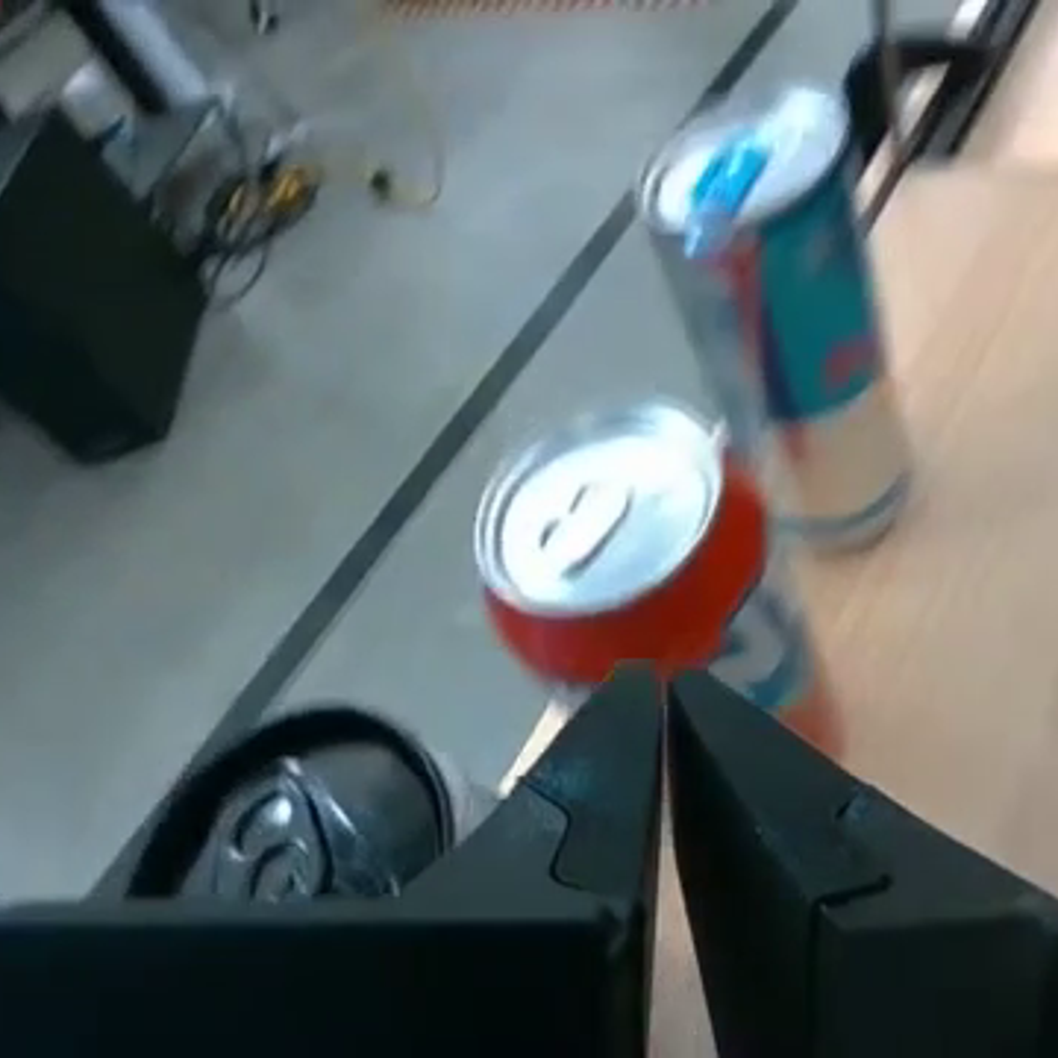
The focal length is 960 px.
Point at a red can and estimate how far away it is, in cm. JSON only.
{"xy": [630, 568], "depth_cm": 18.5}
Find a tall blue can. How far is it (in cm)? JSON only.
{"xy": [747, 186], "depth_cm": 22.4}
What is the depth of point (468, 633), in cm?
153.2
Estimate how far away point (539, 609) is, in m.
0.187
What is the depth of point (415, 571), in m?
1.652
